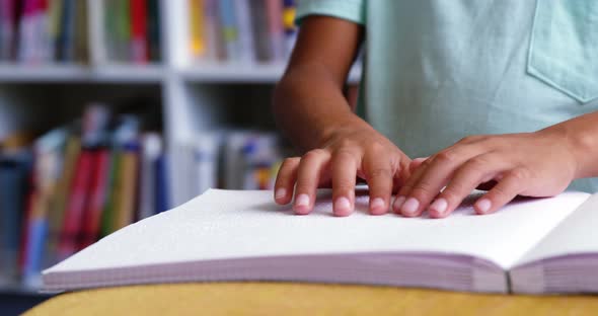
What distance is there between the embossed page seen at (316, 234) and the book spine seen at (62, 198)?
About 1.09 meters
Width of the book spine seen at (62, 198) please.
About 0.02 meters
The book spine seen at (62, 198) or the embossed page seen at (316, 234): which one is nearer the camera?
The embossed page
